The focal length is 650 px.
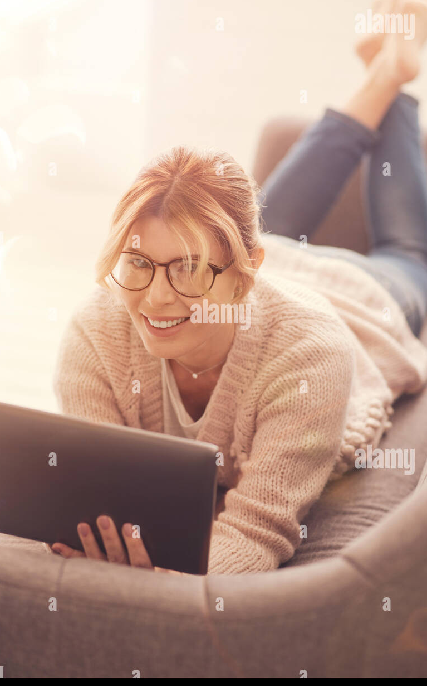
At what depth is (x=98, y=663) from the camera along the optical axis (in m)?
0.65

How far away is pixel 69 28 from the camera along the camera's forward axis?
295 centimetres

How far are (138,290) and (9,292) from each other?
1.70 m

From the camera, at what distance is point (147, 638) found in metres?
0.63

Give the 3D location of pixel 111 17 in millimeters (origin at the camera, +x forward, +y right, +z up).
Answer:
(2971, -468, 1488)

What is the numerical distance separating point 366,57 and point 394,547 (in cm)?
170

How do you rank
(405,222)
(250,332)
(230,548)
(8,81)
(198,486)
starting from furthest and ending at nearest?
(8,81) → (405,222) → (250,332) → (230,548) → (198,486)

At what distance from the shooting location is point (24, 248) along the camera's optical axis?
2961 mm

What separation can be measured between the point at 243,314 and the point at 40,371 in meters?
1.17

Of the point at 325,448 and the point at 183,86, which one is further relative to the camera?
the point at 183,86

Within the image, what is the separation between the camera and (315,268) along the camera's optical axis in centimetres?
147

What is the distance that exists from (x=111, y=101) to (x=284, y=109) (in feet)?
2.85

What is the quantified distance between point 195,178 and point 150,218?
9 centimetres

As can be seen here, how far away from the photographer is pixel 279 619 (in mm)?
611

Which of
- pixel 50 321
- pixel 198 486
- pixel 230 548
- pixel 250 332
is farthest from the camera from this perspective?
pixel 50 321

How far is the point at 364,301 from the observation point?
4.70 ft

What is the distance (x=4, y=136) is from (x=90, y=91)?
0.51 metres

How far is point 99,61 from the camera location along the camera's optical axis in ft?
9.99

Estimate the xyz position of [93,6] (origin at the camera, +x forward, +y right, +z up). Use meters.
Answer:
(2.90, -0.54, 1.50)

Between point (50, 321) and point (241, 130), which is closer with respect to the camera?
point (50, 321)

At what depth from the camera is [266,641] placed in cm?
62

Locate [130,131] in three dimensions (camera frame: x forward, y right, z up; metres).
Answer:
(3.34, -0.43, 1.08)

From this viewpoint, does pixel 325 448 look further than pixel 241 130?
No
